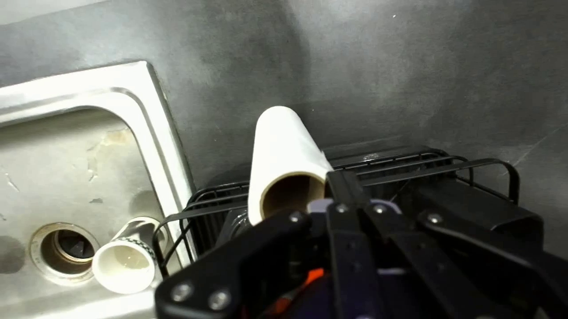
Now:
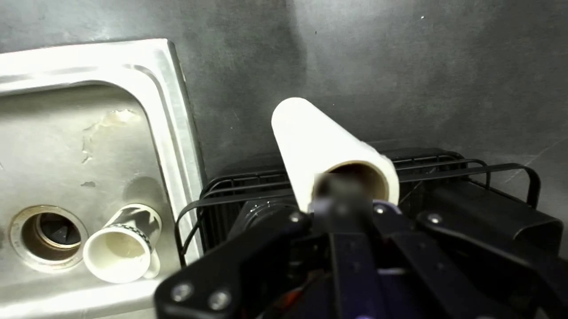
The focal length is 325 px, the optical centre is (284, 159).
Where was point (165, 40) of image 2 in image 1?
[143, 62]
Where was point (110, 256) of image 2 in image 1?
[120, 268]
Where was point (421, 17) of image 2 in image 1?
[393, 15]
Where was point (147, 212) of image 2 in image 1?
[152, 225]
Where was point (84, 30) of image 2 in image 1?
[69, 60]
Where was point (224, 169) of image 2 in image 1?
[212, 180]
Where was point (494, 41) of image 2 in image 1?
[473, 32]
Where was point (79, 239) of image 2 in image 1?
[93, 253]
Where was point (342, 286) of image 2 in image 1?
on the gripper
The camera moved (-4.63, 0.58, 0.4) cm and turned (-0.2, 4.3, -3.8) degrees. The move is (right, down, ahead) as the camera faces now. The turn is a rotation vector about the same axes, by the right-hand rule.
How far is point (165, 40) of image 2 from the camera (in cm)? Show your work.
In image 1: (143, 62)
Lens distortion: small
Without the rotation = (143, 62) rotated by (0.2, -4.3, 3.8) degrees = (120, 47)
Shift in x = 120 - 165 = -45 px
Pixels from centre = 120 - 284 = -164 px
Depth = (focal length × move right - pixels from centre × move ahead) / shift = (325 × (-4.63) - (-164) × 0.4) / (-45) = (-1504.75 - (-65.6)) / (-45) = -1439.15 / (-45) = 32.0 cm
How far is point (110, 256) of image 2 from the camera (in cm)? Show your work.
In image 1: (120, 268)
Lens distortion: small
Without the rotation = (120, 268) rotated by (0.2, -4.3, 3.8) degrees = (81, 259)
Shift in x = 81 - 110 = -29 px
Pixels from centre = 81 - 284 = -203 px
Depth = (focal length × move right - pixels from centre × move ahead) / shift = (325 × (-4.63) - (-203) × 0.4) / (-29) = (-1504.75 - (-81.2)) / (-29) = -1423.55 / (-29) = 49.1 cm
